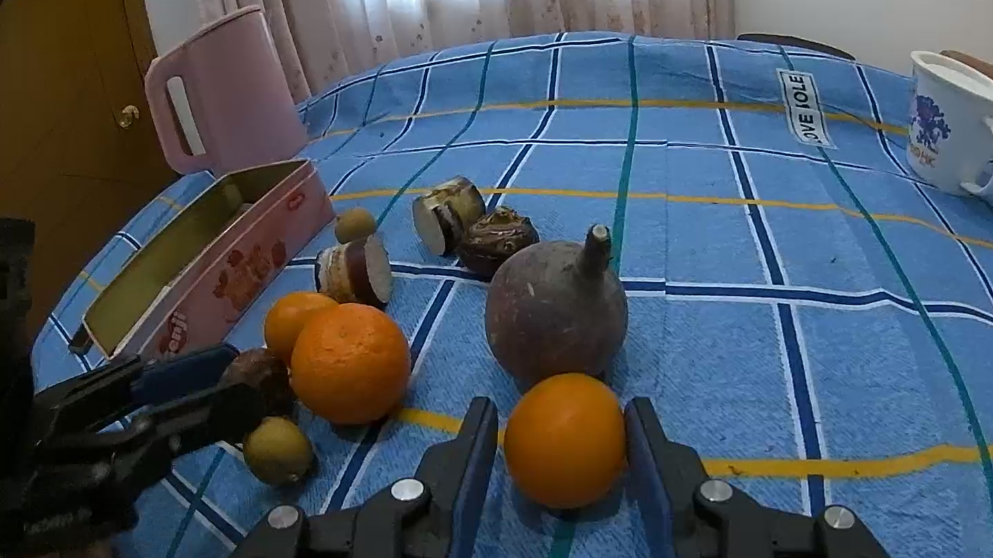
If the true camera distance of the small orange at (x=565, y=430) were mistakenly recorded as the distance of the pink jug, would the recorded value for the pink jug be too high or too low?
Answer:
Too low.
Would an on-camera flash light the small orange at (x=565, y=430) less strongly than the pink jug?
Answer:
No.
If the gripper drifted off the pink jug and ended up over the small orange at (x=565, y=430), which way did it drift, right or left?
Answer:
Right.
Which image half, left or right, should the arm drop a lid in so it is on the other side from the pink jug?
Answer:
Right.
Suppose someone pokes the blue checked cloth at (x=837, y=324) so it slides right in the picture; does it go toward the centre or away from the centre of the frame?
Answer:
Away from the centre.
